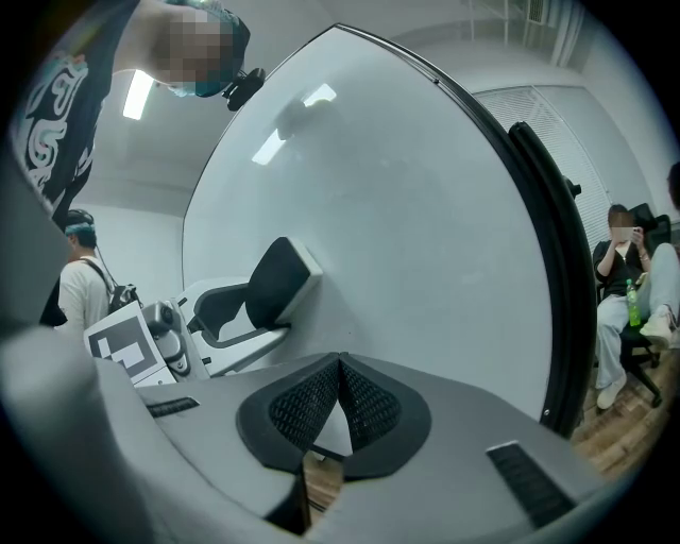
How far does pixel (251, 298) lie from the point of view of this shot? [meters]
around 0.168 meters
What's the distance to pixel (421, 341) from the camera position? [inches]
around 4.3 inches
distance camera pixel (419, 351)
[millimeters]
around 110 millimeters
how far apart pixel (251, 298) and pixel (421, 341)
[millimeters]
around 175 millimeters
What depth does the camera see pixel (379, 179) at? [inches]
around 4.9 inches
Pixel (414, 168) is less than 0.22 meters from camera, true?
yes
